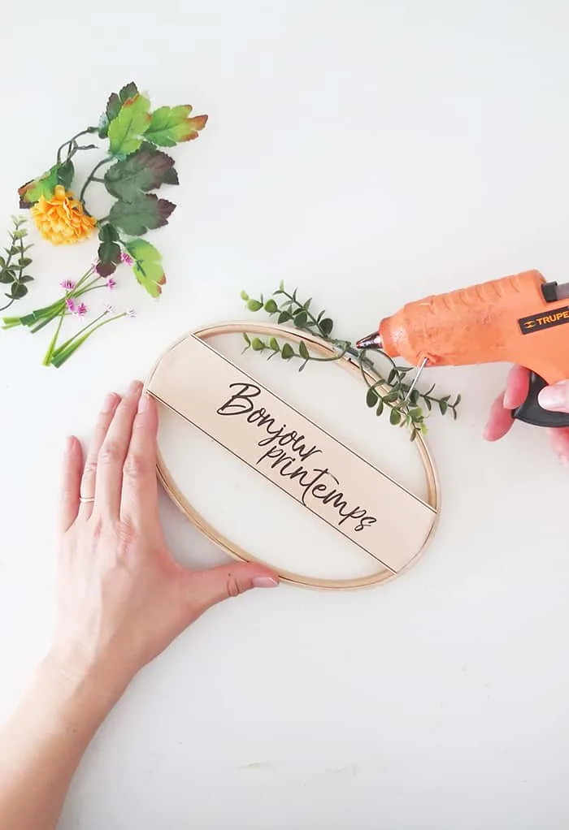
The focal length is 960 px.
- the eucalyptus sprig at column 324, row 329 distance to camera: 56.2 centimetres
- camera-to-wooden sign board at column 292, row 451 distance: 56.2 centimetres
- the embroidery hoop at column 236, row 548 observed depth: 56.9 centimetres
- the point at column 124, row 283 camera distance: 57.3 centimetres
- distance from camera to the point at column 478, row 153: 56.4 centimetres
